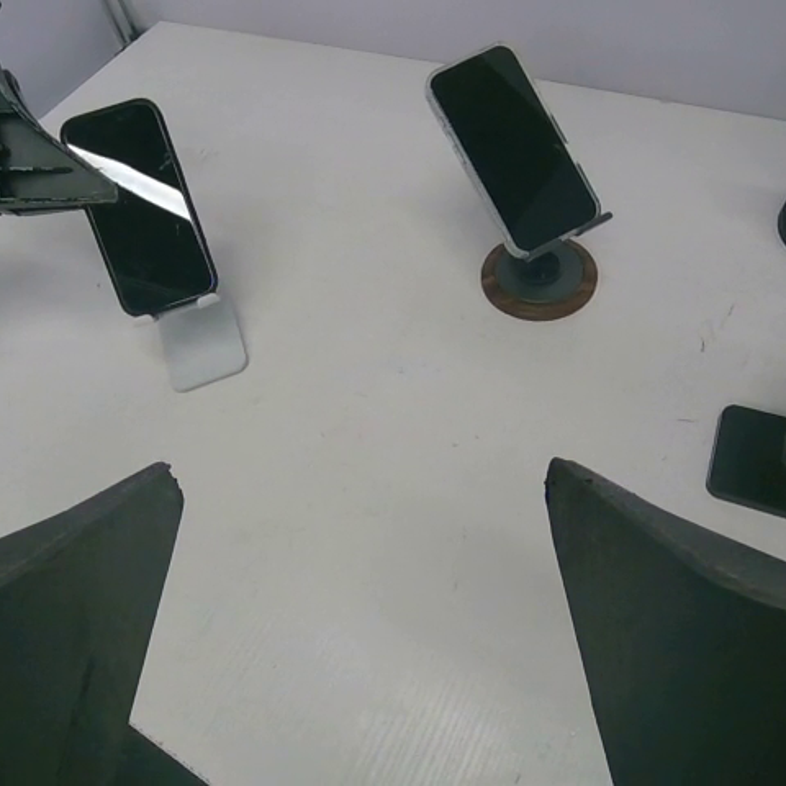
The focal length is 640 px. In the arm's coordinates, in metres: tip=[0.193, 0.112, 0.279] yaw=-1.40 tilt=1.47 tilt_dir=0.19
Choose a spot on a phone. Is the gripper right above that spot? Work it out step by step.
Phone: at (510, 146)
Spot straight below the gripper: (439, 686)
Offset right in the picture ≈ 0.078 m
Offset up in the picture ≈ 0.336 m
Picture right, in the arm's axes = (cos(yaw), sin(yaw)) = (cos(-1.40), sin(-1.40)) = (0.170, -0.985)
Picture up, in the arm's axes = (-sin(yaw), cos(yaw)) = (0.985, 0.170)
Move = offset right * picture right + offset up * picture up = 0.078 * (0.170, -0.985) + 0.336 * (0.985, 0.170) = (0.344, -0.020) m
Goal = tip + move = (0.193, 0.112) + (0.344, -0.020) = (0.537, 0.092) m
Length of the move = sqrt(0.344^2 + (-0.020)^2) = 0.345 m
Lined up (within 0.02 m)? 0.345 >= 0.02, so no
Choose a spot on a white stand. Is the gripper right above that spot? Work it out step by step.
White stand: at (205, 351)
Spot straight below the gripper: (439, 686)
Offset right in the picture ≈ -0.182 m
Offset up in the picture ≈ 0.268 m
Picture right, in the arm's axes = (cos(yaw), sin(yaw)) = (cos(-1.40), sin(-1.40)) = (0.170, -0.985)
Picture up, in the arm's axes = (-sin(yaw), cos(yaw)) = (0.985, 0.170)
Move = offset right * picture right + offset up * picture up = -0.182 * (0.170, -0.985) + 0.268 * (0.985, 0.170) = (0.233, 0.225) m
Goal = tip + move = (0.193, 0.112) + (0.233, 0.225) = (0.426, 0.337) m
Length of the move = sqrt(0.233^2 + 0.225^2) = 0.324 m
Lined up (within 0.02 m)? 0.324 >= 0.02, so no
